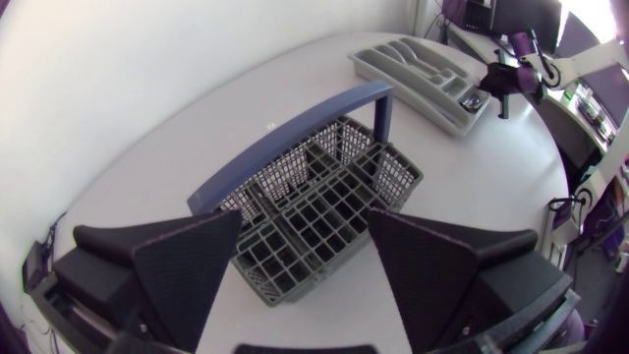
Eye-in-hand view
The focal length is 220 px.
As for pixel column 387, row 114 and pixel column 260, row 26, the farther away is pixel column 260, row 26.
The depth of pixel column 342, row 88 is 0.54 metres.
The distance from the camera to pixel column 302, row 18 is 0.66 metres.
